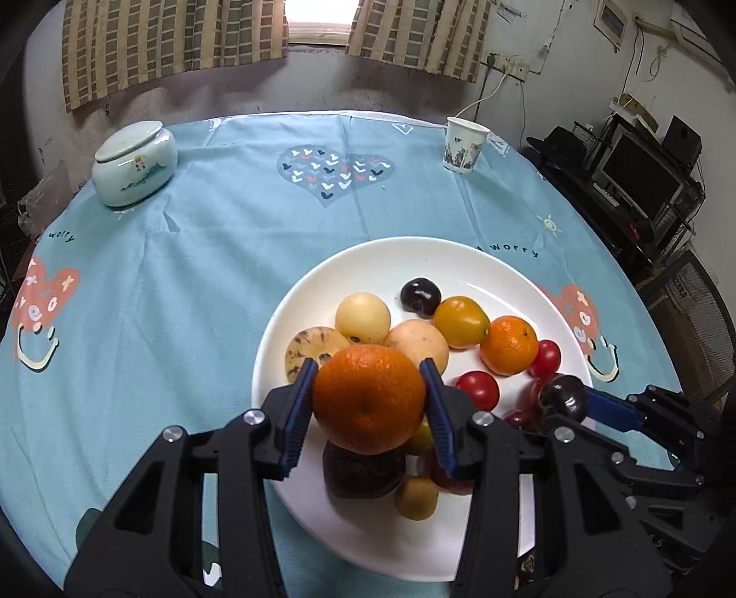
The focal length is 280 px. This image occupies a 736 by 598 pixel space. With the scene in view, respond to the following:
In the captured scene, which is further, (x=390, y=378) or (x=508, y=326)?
(x=508, y=326)

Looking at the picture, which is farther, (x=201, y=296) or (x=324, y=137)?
(x=324, y=137)

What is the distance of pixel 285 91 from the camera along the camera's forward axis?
77.1cm

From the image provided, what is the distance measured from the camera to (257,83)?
0.719 meters

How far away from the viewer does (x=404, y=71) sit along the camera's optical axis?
0.792 meters

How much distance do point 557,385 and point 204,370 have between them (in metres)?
0.224

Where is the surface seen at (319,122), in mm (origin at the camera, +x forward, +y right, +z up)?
(449, -88, 313)

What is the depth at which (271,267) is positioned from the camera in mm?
238

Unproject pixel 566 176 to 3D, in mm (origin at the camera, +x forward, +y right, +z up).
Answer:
(911, 842, 489)

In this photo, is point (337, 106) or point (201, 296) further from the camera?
point (337, 106)

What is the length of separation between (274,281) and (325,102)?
915 mm

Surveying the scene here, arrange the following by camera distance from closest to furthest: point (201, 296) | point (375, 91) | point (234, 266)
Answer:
point (201, 296) → point (234, 266) → point (375, 91)

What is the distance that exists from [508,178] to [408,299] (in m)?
0.384

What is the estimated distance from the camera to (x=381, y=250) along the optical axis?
22.7 cm

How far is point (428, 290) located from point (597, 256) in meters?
0.332

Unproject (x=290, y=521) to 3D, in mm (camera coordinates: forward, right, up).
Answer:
(123, -46, -137)

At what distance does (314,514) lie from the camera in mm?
110

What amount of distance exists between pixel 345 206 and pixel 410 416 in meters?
0.260

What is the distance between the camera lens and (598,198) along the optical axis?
77.2 cm

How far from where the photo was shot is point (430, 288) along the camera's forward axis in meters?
0.212

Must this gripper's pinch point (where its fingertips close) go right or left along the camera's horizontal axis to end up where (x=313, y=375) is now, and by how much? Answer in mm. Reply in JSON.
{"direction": "left", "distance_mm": 21}

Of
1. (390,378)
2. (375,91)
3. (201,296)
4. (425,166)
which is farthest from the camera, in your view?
(375,91)

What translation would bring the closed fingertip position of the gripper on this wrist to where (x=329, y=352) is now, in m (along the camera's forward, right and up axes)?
(0.028, -0.022, 0.000)

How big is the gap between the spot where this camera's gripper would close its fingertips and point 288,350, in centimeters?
5.3

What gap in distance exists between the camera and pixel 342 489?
124mm

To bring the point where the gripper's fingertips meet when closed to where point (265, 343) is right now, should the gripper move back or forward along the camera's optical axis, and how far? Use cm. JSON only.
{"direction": "forward", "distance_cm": 2.8}

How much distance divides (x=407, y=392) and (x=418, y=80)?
43.78 inches
